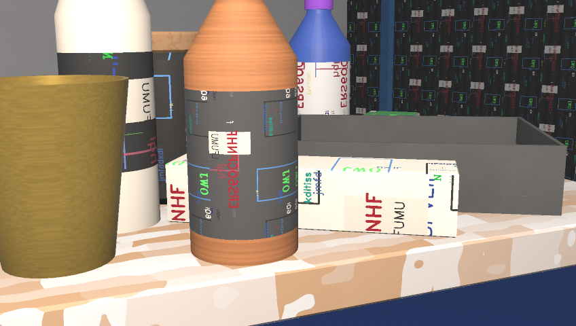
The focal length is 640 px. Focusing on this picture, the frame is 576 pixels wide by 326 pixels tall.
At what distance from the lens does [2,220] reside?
32.8 centimetres

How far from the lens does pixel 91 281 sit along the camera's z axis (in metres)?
0.33

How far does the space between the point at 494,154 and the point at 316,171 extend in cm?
13.1

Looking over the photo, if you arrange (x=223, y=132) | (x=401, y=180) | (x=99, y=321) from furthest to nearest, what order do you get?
1. (x=401, y=180)
2. (x=223, y=132)
3. (x=99, y=321)

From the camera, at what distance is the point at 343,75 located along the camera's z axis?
65.5cm

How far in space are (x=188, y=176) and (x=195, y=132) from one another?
31 millimetres

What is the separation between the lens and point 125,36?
39.1 cm

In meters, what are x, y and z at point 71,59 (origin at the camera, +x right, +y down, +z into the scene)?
(-0.133, -0.063, 0.390)

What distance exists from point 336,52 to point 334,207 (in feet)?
0.90

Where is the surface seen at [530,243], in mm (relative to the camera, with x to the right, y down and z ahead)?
(156, 52, 409)

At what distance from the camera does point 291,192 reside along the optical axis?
35.9cm

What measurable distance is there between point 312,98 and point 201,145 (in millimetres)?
319

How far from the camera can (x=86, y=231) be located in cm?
33.7

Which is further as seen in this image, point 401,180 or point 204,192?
point 401,180

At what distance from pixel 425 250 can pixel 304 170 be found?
90mm

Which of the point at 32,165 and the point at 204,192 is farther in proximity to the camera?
the point at 204,192

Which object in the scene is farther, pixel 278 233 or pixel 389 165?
pixel 389 165

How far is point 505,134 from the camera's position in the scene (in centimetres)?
59.0

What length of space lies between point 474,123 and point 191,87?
336 millimetres

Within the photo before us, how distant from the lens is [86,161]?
1.071 ft

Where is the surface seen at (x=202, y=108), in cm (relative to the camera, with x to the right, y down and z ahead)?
(-4.6, -2.9, 34.0)

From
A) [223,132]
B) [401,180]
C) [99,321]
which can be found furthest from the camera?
[401,180]

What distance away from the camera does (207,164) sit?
344mm
